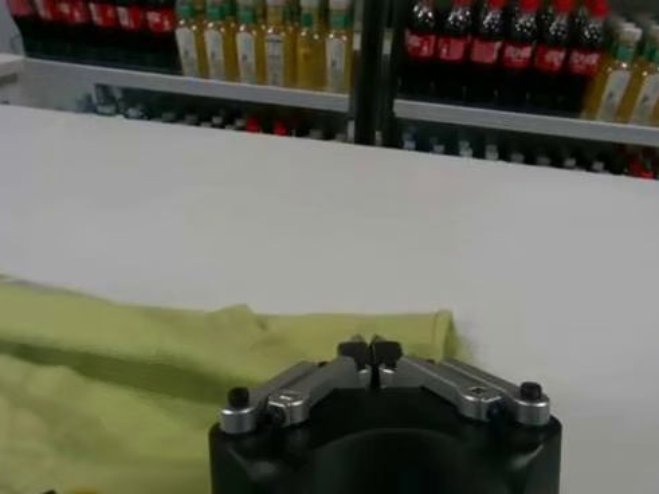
Between pixel [247, 341] and pixel [556, 104], which is further from where the shot was taken? -> Pixel [556, 104].
Between pixel [210, 204] and pixel [62, 244], which is further from where the shot was taken? -> Pixel [210, 204].
Between pixel [648, 236] and pixel [177, 32], which is further from where the shot was taken? -> Pixel [177, 32].
does the camera sit more than 250 millimeters from pixel [583, 222]
Reply YES or NO. -> YES.
Estimate the true distance between pixel [648, 236] and pixel [583, 222]. -> 61 millimeters.
